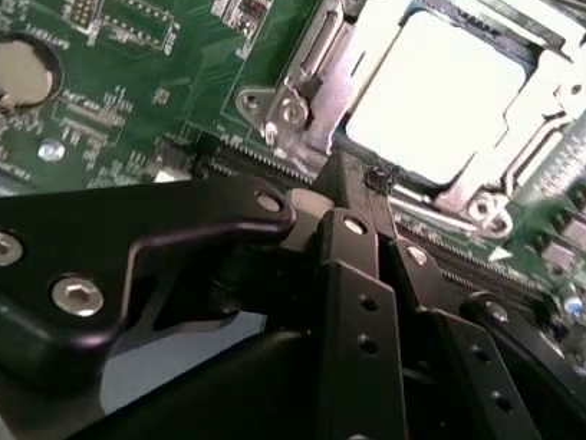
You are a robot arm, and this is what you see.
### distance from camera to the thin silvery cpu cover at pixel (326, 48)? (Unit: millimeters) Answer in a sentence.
The depth of the thin silvery cpu cover at pixel (326, 48) is 161 millimeters.

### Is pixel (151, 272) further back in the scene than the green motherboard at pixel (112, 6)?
No

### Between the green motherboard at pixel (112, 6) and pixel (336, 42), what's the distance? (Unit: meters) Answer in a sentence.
The segment joining the green motherboard at pixel (112, 6) and pixel (336, 42) has a length of 0.066 meters.

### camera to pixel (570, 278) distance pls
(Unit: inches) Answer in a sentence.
From the lens, pixel (570, 278) is about 8.1 inches away.

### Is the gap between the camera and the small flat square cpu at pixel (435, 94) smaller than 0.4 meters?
Yes

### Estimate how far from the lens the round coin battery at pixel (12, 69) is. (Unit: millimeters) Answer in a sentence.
From where the picture was taken, the round coin battery at pixel (12, 69) is about 171 millimeters away.

